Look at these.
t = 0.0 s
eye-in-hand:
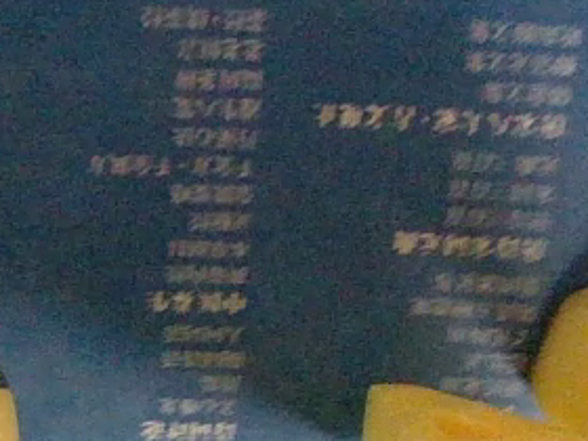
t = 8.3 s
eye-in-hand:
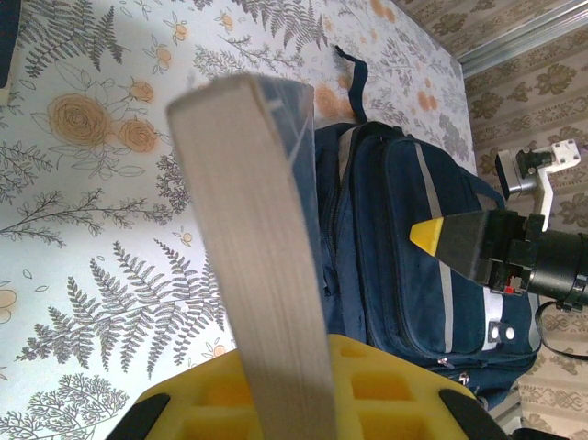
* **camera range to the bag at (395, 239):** 32.3 centimeters
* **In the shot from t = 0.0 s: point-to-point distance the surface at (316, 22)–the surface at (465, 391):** 4.7 centimeters
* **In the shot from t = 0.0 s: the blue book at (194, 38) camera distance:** 8.1 centimeters
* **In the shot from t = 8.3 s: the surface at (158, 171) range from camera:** 29.1 centimeters
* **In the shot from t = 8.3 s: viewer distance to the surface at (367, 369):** 7.1 centimeters
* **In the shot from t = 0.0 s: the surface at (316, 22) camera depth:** 8.2 centimeters
